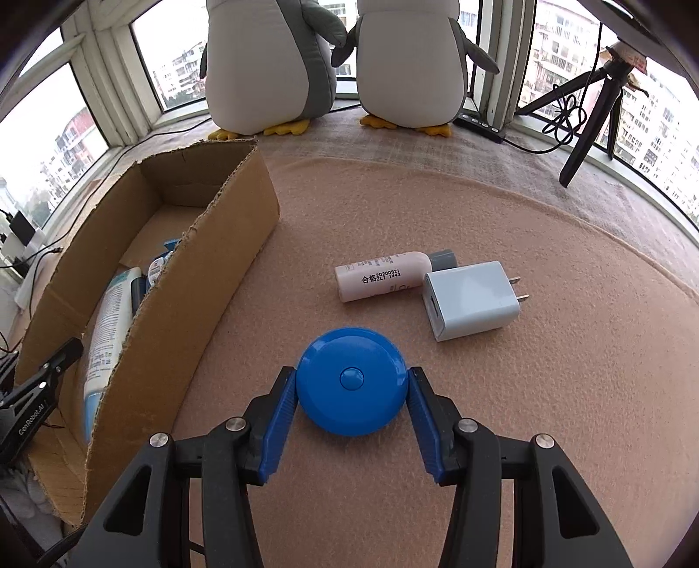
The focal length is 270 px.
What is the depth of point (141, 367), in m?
0.091
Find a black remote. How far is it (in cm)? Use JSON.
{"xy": [464, 119], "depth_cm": 25.8}
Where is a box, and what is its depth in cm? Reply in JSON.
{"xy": [166, 336], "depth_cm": 10.5}
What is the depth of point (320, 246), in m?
0.179
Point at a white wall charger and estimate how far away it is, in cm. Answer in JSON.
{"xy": [474, 298], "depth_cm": 12.9}
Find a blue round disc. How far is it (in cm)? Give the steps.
Position in the image: (350, 375)
Endpoints: (296, 381), (407, 381)
Apparent size = 407 - 296 = 111 px
Actual size: about 4.8 cm
Depth = focal length * actual size / apparent size = 270 * 4.8 / 111 = 11.7 cm
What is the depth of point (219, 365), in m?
0.144
